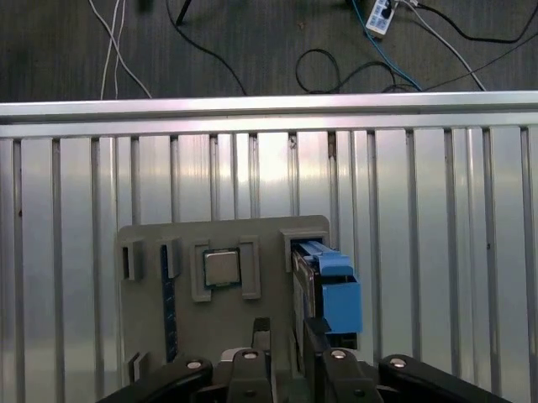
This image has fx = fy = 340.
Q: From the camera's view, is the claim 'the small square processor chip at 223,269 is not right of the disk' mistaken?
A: no
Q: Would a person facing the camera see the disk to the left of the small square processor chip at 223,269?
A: yes
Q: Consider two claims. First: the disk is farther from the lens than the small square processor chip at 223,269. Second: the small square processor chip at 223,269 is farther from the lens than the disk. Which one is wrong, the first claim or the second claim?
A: the first claim
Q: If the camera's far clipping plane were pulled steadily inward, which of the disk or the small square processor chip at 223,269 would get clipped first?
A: the small square processor chip
